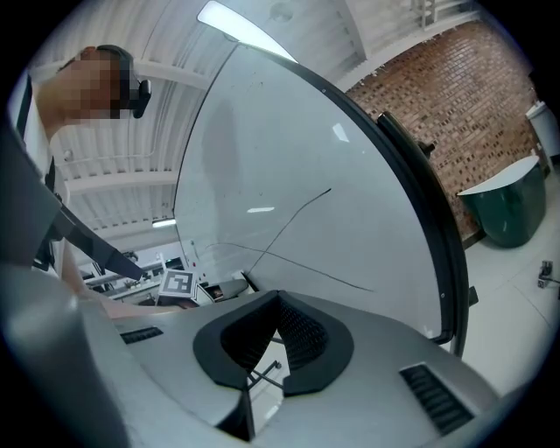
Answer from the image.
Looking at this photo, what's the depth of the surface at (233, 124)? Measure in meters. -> Approximately 0.283 m
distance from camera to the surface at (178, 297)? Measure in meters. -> Approximately 0.178 m
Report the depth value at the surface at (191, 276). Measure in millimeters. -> Approximately 226 mm
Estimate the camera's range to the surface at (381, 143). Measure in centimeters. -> Approximately 12.3 cm
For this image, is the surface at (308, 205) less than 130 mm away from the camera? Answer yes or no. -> No
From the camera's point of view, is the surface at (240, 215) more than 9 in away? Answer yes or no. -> Yes
